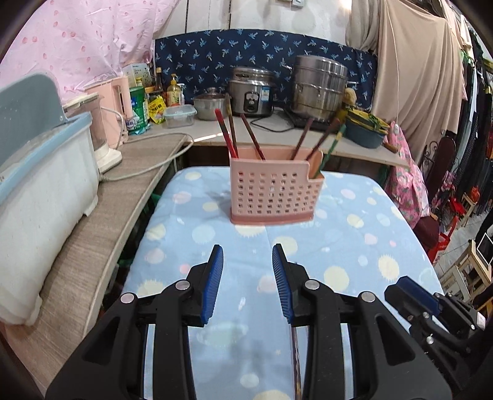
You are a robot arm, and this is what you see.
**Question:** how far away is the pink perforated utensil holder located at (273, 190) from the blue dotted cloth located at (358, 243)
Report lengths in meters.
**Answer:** Estimated: 0.224 m.

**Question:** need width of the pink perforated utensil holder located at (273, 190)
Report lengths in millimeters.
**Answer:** I'd estimate 178 mm.

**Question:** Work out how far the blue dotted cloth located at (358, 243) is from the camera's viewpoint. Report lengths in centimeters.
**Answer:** Approximately 35.1 cm.

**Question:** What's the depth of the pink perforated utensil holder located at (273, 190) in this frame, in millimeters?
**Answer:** The pink perforated utensil holder located at (273, 190) sits about 344 mm away.

